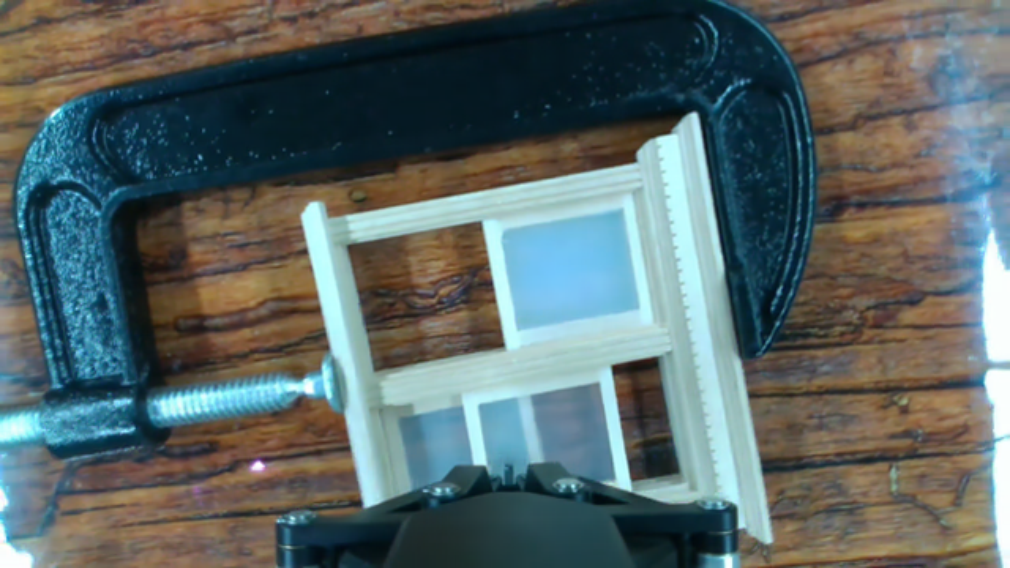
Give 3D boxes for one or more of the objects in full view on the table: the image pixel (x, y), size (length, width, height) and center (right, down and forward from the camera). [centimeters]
1. wooden miniature window frame: [682, 319], [15.0, 14.7, 2.4], [1.2, 3.0, 27.4] cm

